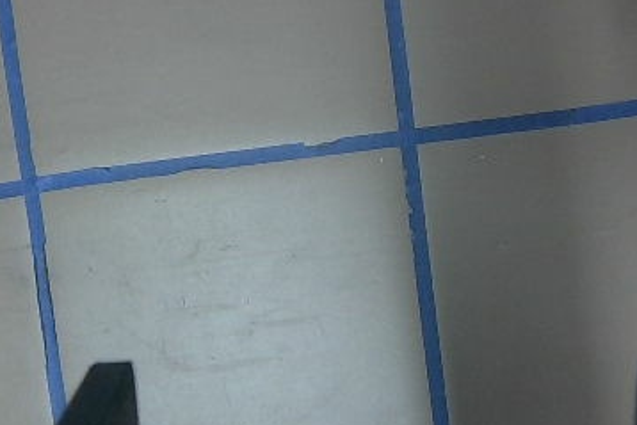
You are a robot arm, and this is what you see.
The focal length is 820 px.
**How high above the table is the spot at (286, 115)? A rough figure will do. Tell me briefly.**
Relative to the table, the height of the spot at (286, 115) is 0 centimetres.

